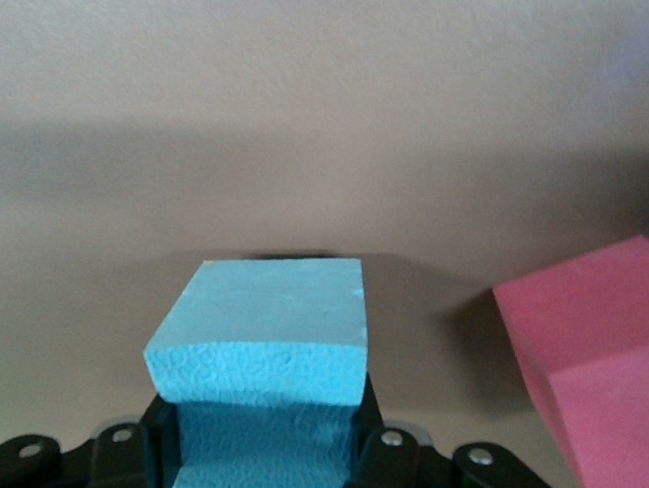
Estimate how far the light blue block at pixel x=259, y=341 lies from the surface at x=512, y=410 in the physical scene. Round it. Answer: approx 15 centimetres
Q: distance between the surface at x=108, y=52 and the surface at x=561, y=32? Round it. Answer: The distance is about 16 centimetres.
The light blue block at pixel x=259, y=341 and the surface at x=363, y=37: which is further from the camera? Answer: The surface at x=363, y=37 is more distant.
